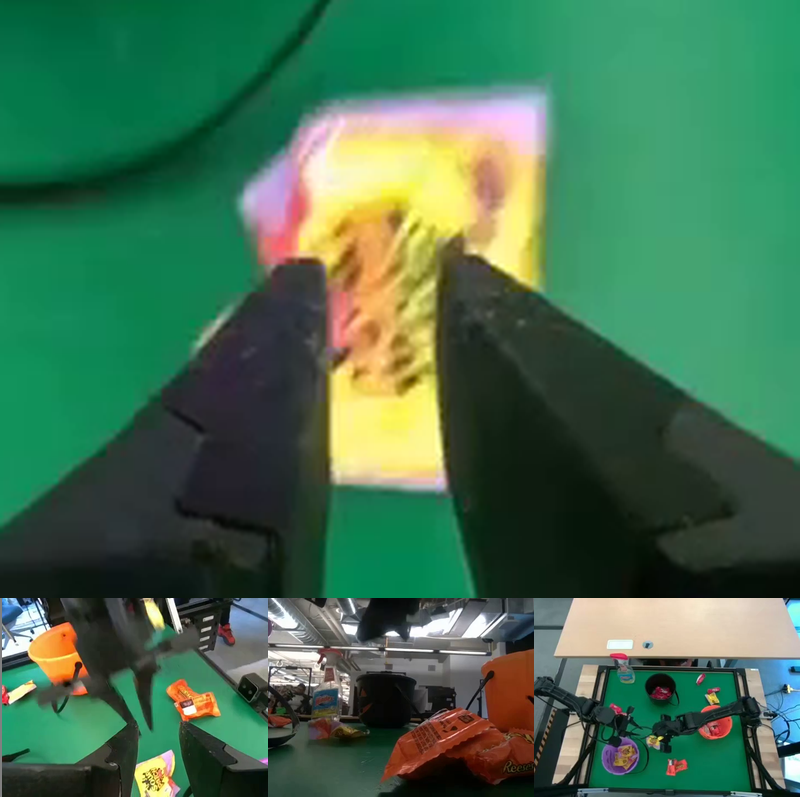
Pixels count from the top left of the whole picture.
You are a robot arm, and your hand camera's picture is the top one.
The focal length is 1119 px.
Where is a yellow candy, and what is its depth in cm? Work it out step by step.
Pixel: (407, 211)
Opposite edges: (394, 97), (394, 489)
Span in the image = 489 - 97 = 392 px
Actual span ~ 8.5 cm
Distance from the camera = focal length * actual span / span in the image = 1119 * 8.5 / 392 = 24.3 cm
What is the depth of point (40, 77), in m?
0.268
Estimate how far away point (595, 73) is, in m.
0.254
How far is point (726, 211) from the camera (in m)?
0.242
